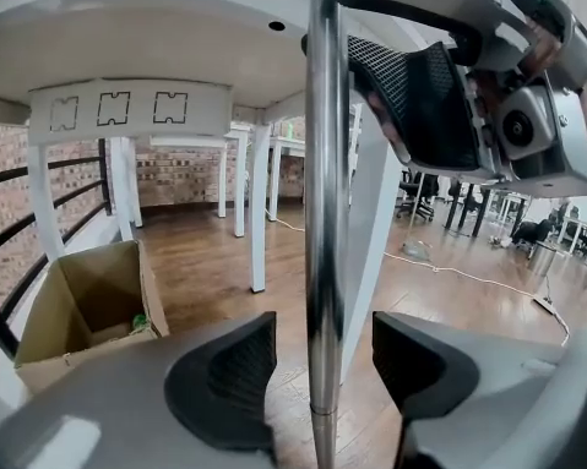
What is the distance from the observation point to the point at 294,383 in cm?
43.7

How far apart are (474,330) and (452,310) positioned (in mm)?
144

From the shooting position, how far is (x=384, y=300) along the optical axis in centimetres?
76.4

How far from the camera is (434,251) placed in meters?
1.271

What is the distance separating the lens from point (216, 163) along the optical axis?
5.567 ft

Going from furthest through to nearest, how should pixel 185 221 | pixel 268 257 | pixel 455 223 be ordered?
pixel 455 223 > pixel 185 221 > pixel 268 257

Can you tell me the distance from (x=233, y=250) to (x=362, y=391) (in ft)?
3.173

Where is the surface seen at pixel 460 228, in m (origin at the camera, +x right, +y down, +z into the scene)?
(2.319, -0.075, 1.970)

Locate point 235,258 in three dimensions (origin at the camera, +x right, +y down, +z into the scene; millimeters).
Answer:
(-328, 139, 1042)

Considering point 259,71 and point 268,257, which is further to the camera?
point 268,257

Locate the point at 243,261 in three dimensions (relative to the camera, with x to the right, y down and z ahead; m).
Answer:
(-0.281, 0.150, 1.026)

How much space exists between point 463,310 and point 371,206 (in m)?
0.916

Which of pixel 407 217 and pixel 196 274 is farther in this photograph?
pixel 407 217

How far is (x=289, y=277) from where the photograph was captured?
3.011 feet

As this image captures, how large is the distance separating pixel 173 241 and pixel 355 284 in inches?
48.81

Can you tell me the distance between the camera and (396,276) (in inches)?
37.42

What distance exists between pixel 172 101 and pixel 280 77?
239mm

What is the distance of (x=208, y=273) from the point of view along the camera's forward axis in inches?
35.04

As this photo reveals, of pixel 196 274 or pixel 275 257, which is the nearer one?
pixel 196 274

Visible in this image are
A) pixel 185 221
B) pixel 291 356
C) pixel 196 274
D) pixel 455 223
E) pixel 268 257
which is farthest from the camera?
pixel 455 223

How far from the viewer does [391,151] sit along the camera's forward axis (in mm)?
208

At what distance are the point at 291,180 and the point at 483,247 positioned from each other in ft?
7.709

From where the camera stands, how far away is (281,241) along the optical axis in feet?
4.244
